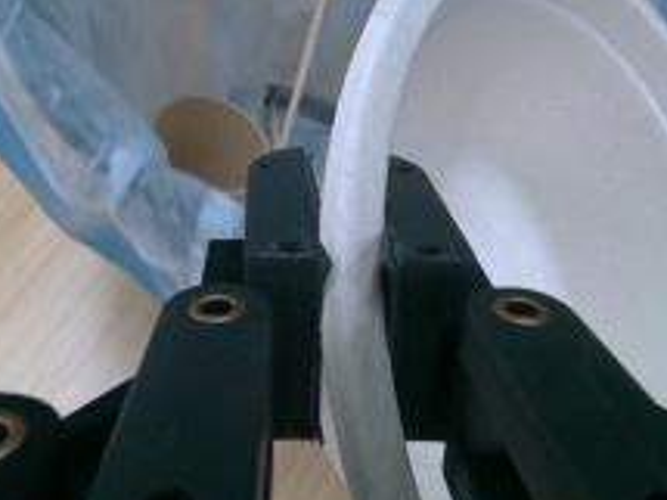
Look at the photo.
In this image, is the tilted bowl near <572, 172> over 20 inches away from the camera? No.
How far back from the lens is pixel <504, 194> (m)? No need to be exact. Roughly 0.20 metres.
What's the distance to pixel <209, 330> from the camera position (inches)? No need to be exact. Roughly 3 inches.
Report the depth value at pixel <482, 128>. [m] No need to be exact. Roughly 0.19 metres.
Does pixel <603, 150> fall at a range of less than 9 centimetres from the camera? No.
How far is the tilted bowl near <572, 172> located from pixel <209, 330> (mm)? Roughly 160 millimetres.
